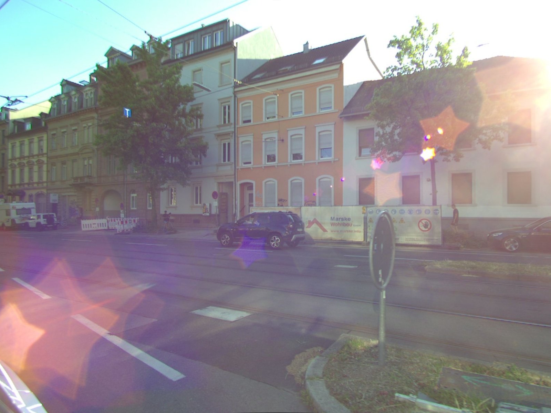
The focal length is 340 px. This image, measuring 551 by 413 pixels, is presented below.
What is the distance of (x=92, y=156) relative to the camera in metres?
38.5

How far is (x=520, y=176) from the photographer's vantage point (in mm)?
18614

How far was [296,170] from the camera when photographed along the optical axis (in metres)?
25.6

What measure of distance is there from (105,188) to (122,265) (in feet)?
101

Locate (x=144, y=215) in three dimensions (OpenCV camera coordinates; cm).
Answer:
(-1303, 92, 3419)

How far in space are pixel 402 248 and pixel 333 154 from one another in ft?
33.1

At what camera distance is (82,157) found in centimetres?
3954

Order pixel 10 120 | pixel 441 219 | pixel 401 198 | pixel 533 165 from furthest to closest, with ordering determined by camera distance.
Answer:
pixel 10 120, pixel 401 198, pixel 533 165, pixel 441 219

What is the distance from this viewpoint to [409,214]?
632 inches

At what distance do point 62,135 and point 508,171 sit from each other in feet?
150

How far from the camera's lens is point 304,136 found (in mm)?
25299

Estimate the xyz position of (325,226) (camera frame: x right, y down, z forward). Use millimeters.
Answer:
(2633, 993, 17826)

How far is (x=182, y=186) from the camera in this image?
26796mm

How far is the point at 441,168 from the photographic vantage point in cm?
2056

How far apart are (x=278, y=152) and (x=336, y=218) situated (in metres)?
10.3

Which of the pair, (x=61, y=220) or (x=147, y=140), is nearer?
(x=147, y=140)

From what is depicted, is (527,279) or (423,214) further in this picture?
(423,214)

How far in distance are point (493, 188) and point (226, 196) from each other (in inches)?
786

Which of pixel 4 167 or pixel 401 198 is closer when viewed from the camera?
pixel 401 198

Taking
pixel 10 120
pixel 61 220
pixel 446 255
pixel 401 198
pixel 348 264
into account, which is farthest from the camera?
pixel 10 120

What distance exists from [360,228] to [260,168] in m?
12.1

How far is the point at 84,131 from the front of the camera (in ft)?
130

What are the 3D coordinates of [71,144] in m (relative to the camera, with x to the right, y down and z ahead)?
(-24.26, -7.19, 41.03)
